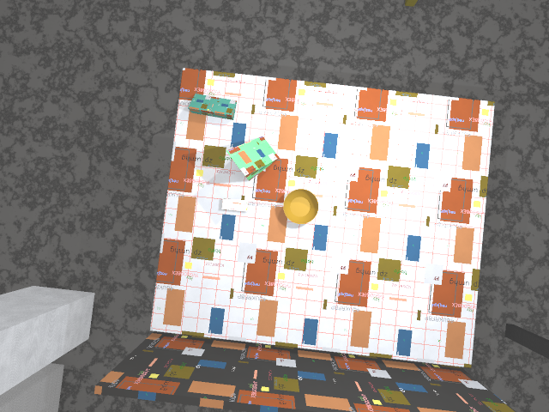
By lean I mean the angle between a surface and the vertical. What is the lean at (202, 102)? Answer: 53°
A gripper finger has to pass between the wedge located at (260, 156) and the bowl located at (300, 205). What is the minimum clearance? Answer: 120 millimeters
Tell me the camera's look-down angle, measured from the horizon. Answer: 88°
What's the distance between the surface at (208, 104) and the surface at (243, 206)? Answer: 370 millimeters
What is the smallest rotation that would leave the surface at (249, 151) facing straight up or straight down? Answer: 47°
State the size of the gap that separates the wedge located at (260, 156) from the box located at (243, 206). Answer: 68 millimeters
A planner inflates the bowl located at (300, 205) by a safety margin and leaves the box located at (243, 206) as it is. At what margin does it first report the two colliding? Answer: 125 millimeters
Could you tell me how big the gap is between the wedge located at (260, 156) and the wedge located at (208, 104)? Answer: 107 millimeters
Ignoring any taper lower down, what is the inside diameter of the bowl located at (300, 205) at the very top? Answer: 116 millimeters
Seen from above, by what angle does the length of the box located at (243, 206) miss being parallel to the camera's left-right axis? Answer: 5°
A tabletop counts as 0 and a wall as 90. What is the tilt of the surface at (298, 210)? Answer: 1°
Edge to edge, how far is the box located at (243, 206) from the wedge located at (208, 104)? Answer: 277 millimeters
